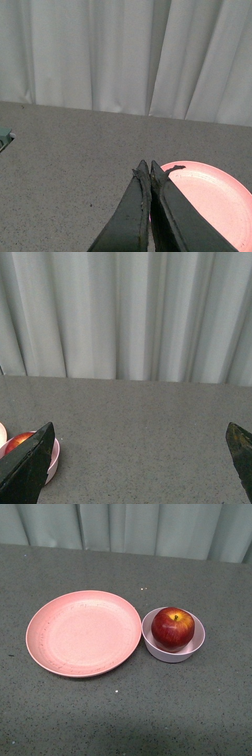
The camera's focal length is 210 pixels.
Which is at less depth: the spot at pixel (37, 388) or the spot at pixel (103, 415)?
I'd say the spot at pixel (103, 415).

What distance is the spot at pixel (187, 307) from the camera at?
603 millimetres.

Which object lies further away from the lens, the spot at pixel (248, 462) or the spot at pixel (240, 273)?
The spot at pixel (240, 273).

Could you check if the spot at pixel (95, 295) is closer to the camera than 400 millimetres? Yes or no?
no

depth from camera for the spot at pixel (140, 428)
Approximately 512 millimetres.

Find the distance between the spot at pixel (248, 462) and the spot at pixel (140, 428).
I'd say 436 millimetres.

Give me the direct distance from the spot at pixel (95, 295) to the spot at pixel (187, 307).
Around 264 millimetres.

